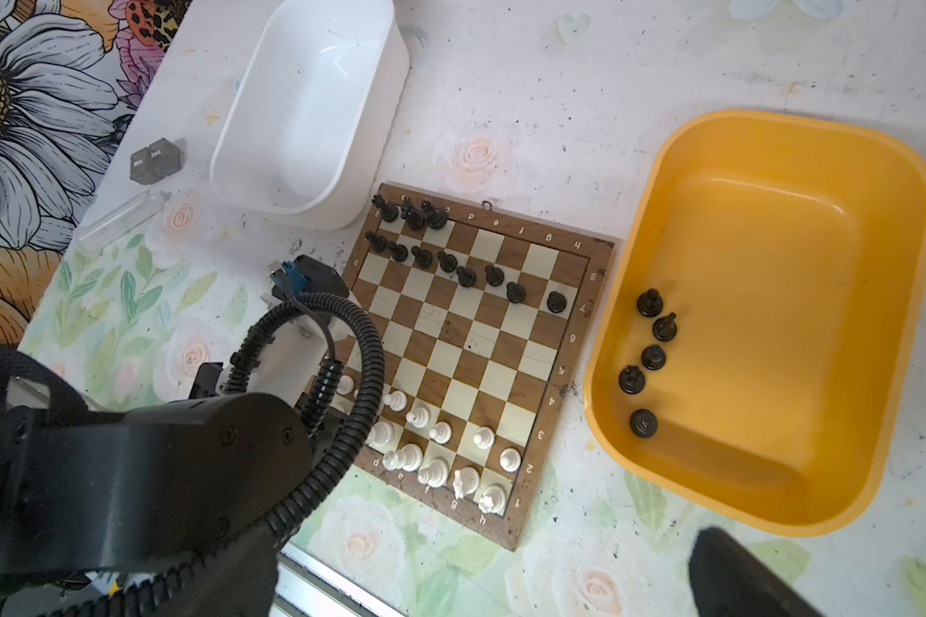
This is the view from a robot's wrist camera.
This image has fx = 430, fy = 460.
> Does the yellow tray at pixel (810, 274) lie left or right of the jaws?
right
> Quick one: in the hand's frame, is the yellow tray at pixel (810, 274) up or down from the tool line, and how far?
down 3.4 cm
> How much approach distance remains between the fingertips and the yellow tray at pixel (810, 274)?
approx. 22.9 cm
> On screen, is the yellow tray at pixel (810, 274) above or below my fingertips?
above
